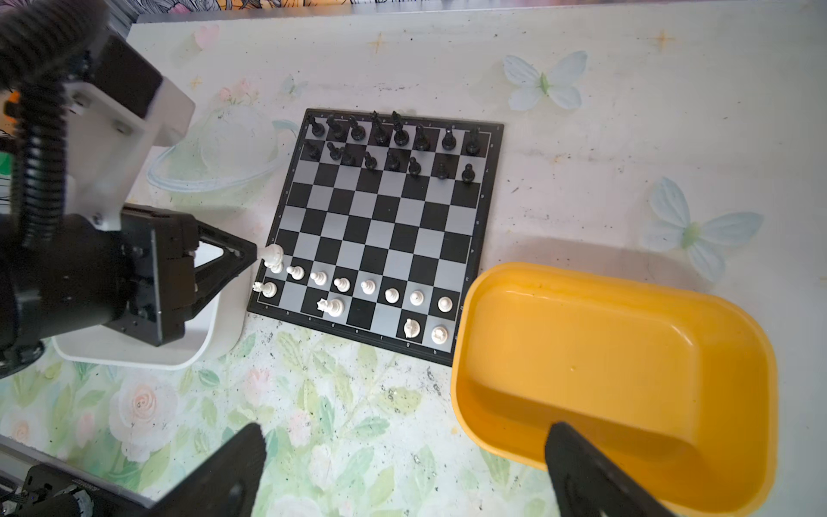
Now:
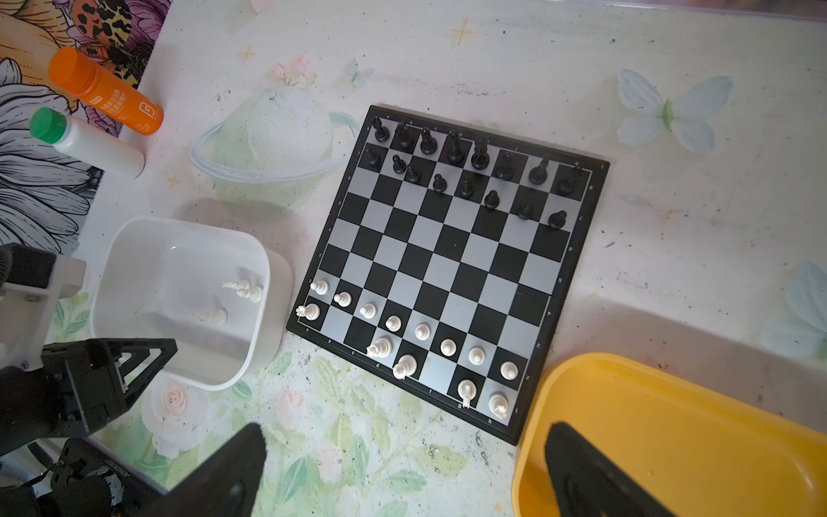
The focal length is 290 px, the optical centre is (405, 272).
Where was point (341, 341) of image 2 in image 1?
[298, 311]
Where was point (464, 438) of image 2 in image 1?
[417, 376]
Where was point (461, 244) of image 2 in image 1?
[393, 208]
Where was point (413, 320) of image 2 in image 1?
[360, 279]
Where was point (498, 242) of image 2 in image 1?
[424, 201]
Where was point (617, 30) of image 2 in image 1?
[498, 27]
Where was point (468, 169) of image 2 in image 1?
[393, 146]
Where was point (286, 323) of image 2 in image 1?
[247, 305]
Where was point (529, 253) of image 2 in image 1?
[450, 206]
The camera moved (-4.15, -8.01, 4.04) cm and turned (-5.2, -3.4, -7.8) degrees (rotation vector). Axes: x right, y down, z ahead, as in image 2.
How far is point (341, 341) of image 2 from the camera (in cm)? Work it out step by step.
In image 1: (298, 311)
Lens distortion: small
Corrected for the turn = (298, 311) rotated by (5.2, 3.4, 7.8) degrees = (315, 271)
Shift in y = 271 - 341 = -70 px
Pixels from centre = 271 - 272 = -1 px
Depth = (focal length * move down - pixels from centre * move ahead) / shift = (290 * (-8.01) - (-1) * 4.04) / (-70) = (-2322.9 - (-4.04)) / (-70) = -2318.86 / (-70) = 33.1 cm
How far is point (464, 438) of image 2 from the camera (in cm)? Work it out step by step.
In image 1: (417, 376)
Lens distortion: small, but non-square pixels can throw off triangulation
Estimated depth: about 30.9 cm
